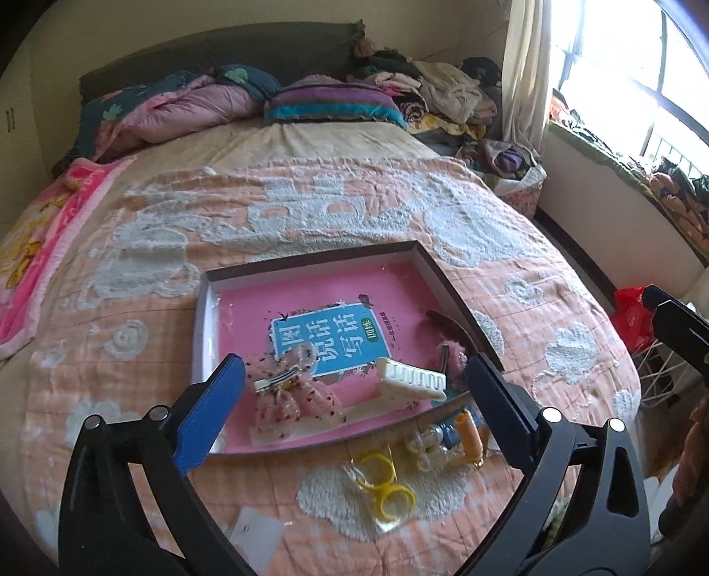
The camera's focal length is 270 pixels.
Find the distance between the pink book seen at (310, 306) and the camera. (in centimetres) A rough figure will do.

34

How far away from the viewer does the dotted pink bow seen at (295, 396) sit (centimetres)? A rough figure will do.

23

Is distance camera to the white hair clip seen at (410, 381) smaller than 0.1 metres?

No

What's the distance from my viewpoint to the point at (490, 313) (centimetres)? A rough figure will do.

35

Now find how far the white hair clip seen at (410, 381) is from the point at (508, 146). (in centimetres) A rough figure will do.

168

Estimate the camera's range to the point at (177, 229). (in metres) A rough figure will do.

0.43

